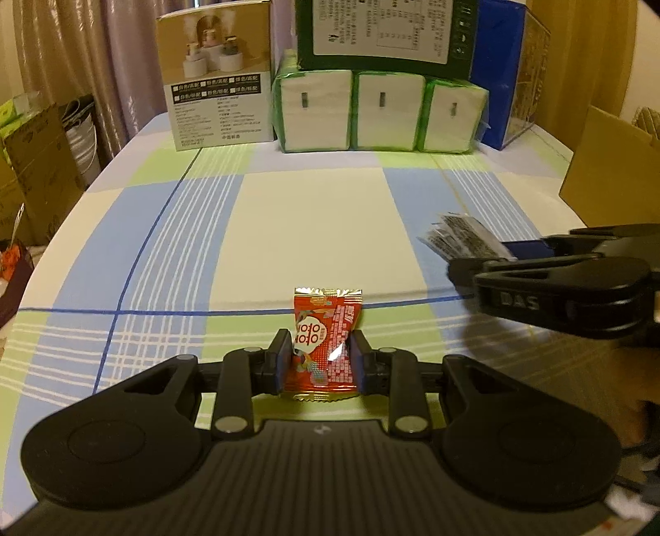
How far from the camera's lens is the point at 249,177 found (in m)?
0.30

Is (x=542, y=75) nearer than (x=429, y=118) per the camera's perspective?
No

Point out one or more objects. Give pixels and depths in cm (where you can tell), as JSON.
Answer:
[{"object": "red candy", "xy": [324, 335], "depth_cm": 15.5}, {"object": "brown box", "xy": [610, 164]}]

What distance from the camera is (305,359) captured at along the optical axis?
14.8 cm

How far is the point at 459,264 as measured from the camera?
0.620ft

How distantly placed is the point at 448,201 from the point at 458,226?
2.91 inches

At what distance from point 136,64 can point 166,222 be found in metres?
1.26

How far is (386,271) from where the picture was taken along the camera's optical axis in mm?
213

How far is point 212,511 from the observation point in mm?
36

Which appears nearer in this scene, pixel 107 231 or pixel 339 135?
pixel 107 231

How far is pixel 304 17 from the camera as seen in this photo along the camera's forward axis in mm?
234

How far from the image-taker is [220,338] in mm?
173

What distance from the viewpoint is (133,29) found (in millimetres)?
823

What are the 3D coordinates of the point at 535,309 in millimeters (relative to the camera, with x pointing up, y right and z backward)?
(-20, 88, -104)

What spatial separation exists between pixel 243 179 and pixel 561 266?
0.28m

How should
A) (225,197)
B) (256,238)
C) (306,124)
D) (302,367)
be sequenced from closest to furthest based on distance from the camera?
(302,367), (256,238), (225,197), (306,124)

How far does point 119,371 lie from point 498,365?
232 millimetres

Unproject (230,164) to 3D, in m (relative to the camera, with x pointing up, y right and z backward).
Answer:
(0.108, -0.102, -0.322)
